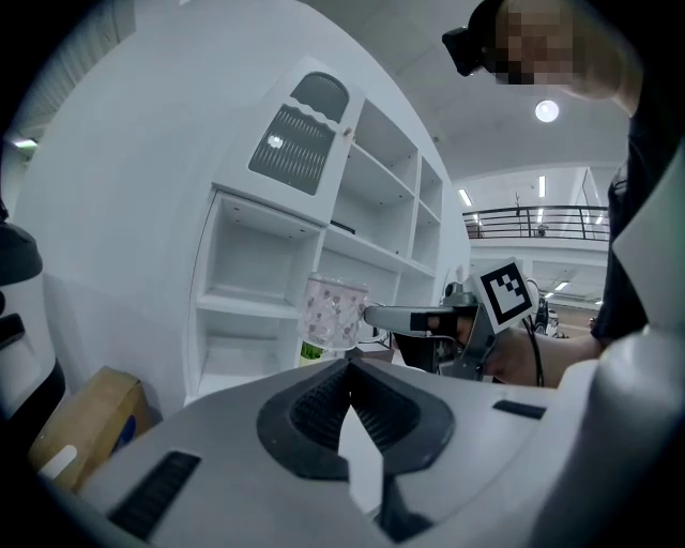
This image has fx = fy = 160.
Prompt: From this photo, how wide is the cup? Write numbers in words.
Response: seven centimetres

Prompt: Work out how far the cup is from the camera's viewpoint. Write numbers in words.
Response: nineteen centimetres

